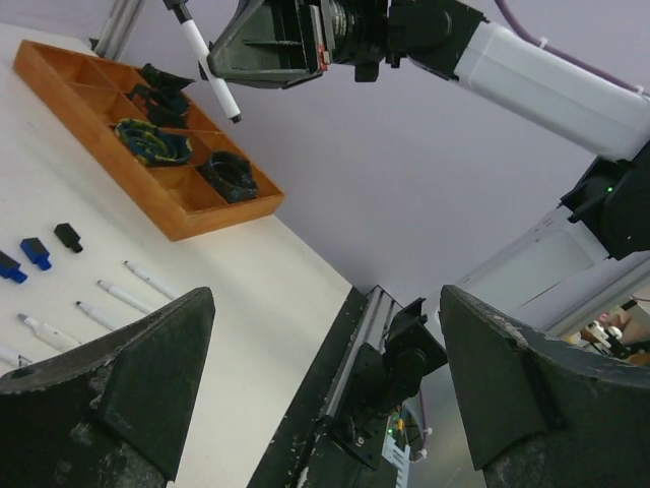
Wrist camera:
Input: In this image, which is closer: the point at (364, 262) or the point at (463, 455)?
Output: point at (463, 455)
Input: Does the point at (295, 454) appear deeper in the image than the point at (633, 149)?
Output: yep
Input: How far off is the point at (505, 469) from whoever took this picture? Measure in m. Roughly is fine.
Output: 0.09
Input: Check whether the distance from the camera to the point at (530, 382) is below 0.15m.
Output: yep
Input: The point at (290, 344): less than 0.3m from camera?
Output: nope
